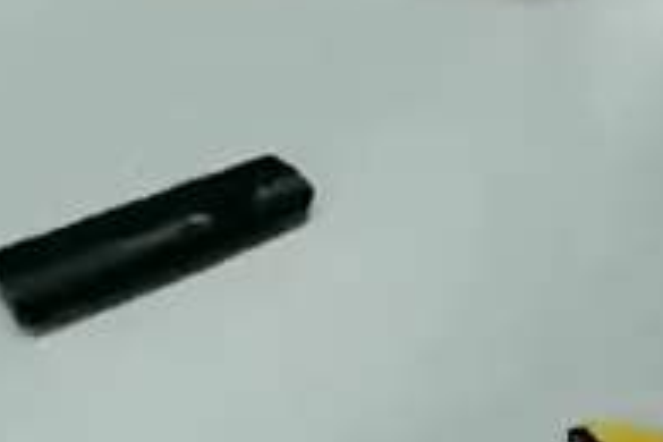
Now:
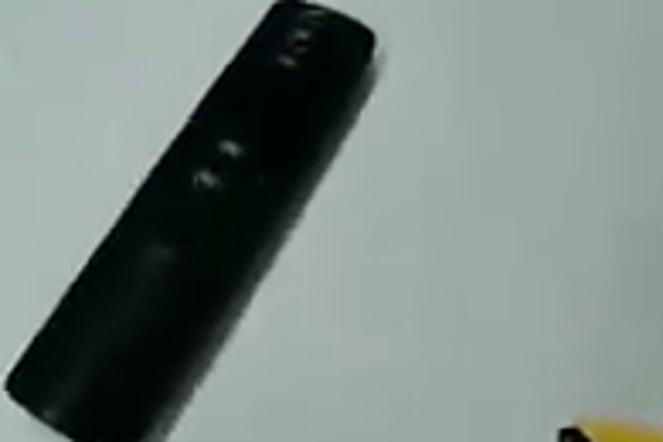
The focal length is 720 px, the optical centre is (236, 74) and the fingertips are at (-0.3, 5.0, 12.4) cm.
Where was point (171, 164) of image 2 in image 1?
[158, 203]
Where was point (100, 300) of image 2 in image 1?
[81, 245]
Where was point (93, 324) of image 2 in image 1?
[65, 253]
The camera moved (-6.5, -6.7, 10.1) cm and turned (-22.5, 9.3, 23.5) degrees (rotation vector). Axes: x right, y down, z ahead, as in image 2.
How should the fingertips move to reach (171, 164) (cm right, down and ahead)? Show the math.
Same point in image 1: (158, 203)
Lens distortion: small
Without the rotation = (158, 203) rotated by (22.5, -9.3, -23.5) degrees = (40, -30)
Disparity in y = -30 − 164 = -194 px
Pixels from centre = -30 − 74 = -104 px
Depth = (focal length × move down − pixels from centre × move ahead) / disparity = (720 × (-6.7) − (-104) × 10.1) / (-194) = (-4824 − (-1050.4)) / (-194) = -3773.6 / (-194) = 19.5 cm
Right of the camera = (x − centre x) × depth / focal length = (171 − 236) × 19.5 / 720 = -1.8 cm
Down from the camera = (y − centre y) × depth / focal length = (164 − 74) × 19.5 / 720 = 2.4 cm
From the fingertips = (right, down, depth) − fingertips = (-1.8, 2.4, 19.5) − (-0.3, 5.0, 12.4) = (-1.5, -2.6, 7.1) cm
Between the fingers? no
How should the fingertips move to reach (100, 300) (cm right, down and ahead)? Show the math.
Same point in image 1: (81, 245)
Lens distortion: small
Without the rotation = (81, 245) rotated by (22.5, -9.3, -23.5) degrees = (-12, 39)
Disparity in y = 39 − 300 = -261 px
Pixels from centre = 39 − 74 = -35 px
Depth = (focal length × move down − pixels from centre × move ahead) / disparity = (720 × (-6.7) − (-35) × 10.1) / (-261) = (-4824 − (-353.5)) / (-261) = -4470.5 / (-261) = 17.1 cm
Right of the camera ≈ -3.4 cm
Down from the camera ≈ 5.6 cm
From the fingertips = (right, down, depth) − fingertips = (-3.4, 5.6, 17.1) − (-0.3, 5.0, 12.4) = (-3.1, 0.6, 4.7) cm
Between the fingers? no
